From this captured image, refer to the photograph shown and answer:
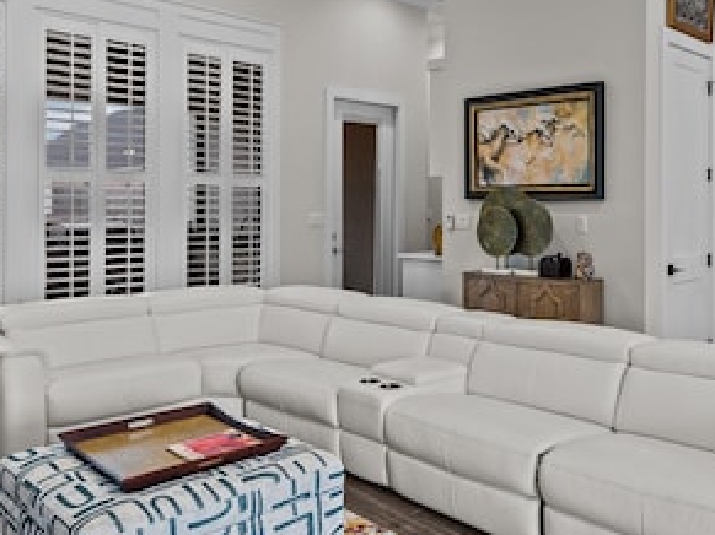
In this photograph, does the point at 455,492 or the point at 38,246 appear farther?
the point at 38,246

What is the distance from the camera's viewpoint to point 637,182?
14.0ft

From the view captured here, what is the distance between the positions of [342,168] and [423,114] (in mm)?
967

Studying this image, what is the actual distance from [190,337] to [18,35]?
222cm

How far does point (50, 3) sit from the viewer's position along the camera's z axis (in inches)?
195

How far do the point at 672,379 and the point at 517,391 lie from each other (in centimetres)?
70

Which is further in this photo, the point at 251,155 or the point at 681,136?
the point at 251,155

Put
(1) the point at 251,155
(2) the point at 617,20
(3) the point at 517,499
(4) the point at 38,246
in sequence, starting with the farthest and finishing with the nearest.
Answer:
(1) the point at 251,155
(4) the point at 38,246
(2) the point at 617,20
(3) the point at 517,499

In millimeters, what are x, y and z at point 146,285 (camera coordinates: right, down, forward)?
(-1492, 110, 5568)

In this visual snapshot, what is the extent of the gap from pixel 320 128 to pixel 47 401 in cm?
339

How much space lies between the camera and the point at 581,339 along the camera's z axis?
3250mm

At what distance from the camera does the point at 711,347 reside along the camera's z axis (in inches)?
115

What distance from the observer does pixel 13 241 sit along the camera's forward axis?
16.3 feet

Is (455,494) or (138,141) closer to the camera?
(455,494)

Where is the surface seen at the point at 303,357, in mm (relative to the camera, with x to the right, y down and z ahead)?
(-297, 500, 4449)

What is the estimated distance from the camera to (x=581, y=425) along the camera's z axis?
3.00 metres

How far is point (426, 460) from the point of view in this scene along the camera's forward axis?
3.17 m

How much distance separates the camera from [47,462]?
2.76 m

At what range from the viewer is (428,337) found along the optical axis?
3976mm

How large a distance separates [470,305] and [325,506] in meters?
2.36

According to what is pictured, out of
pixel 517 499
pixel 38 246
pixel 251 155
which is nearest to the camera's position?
pixel 517 499

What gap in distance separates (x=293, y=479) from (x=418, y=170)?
4977mm

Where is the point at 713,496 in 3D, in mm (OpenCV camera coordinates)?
(1081, 688, 2274)
